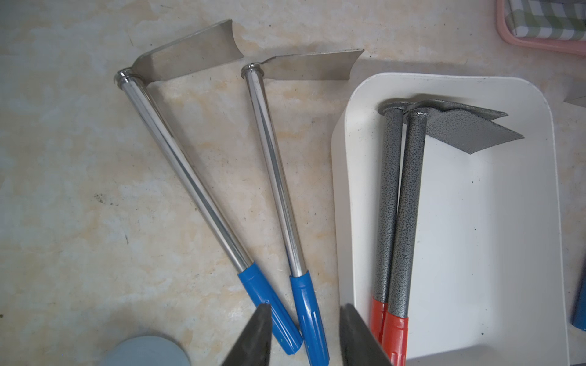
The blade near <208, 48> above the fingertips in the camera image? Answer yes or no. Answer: Yes.
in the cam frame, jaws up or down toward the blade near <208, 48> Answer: Looks like up.
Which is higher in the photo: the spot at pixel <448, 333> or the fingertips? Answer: In the photo, the fingertips appear higher than the spot at pixel <448, 333>.
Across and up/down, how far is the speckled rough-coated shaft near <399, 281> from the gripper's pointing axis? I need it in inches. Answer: The alignment correction needed for the speckled rough-coated shaft near <399, 281> in the end effector's frame is 4.7 inches right and 4.2 inches down.
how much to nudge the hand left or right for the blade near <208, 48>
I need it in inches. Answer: 3.9 inches left to line up with the blade near <208, 48>.
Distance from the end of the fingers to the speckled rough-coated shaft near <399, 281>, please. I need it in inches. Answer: I estimate 7.5 inches.
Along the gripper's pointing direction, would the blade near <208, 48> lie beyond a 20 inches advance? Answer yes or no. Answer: No
